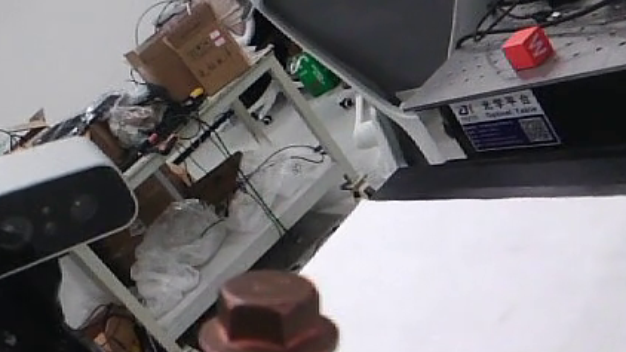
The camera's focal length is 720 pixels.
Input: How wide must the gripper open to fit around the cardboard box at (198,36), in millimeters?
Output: Around 178 mm.
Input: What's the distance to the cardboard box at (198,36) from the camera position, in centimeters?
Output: Around 244.6 cm.
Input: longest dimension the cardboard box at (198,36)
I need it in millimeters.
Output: Around 268 mm.
